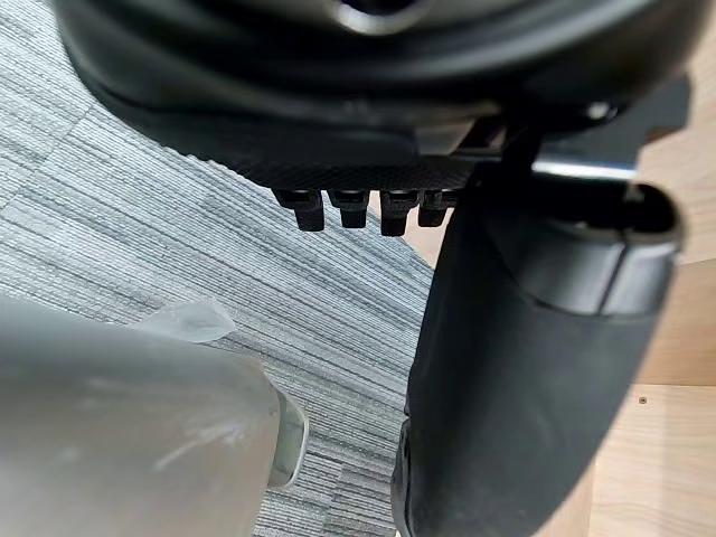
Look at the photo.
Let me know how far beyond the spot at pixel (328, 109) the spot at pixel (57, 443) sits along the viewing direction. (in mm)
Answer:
68 mm
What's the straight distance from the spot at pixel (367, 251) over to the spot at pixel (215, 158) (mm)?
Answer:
490 mm
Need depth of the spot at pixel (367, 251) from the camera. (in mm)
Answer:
549 mm
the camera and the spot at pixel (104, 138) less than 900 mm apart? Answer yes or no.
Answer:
Yes
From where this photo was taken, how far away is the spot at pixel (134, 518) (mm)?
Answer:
124 mm
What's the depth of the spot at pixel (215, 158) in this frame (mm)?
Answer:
60 mm
